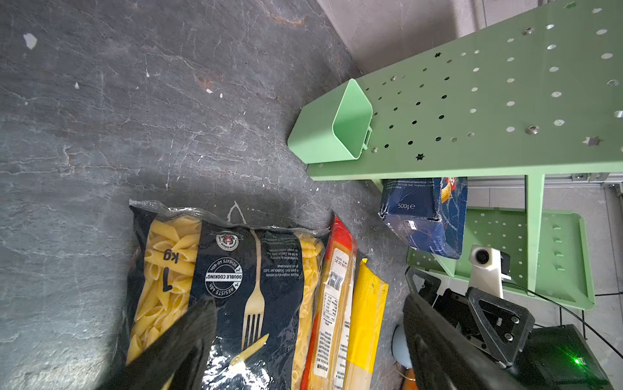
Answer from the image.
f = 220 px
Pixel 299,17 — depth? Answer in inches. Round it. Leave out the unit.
14
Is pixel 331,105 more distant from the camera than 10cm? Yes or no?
Yes.
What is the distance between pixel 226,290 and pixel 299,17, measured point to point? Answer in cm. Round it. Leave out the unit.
39
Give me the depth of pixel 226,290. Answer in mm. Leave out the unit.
188
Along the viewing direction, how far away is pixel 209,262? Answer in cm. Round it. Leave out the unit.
19
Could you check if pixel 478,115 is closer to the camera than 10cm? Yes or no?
No.
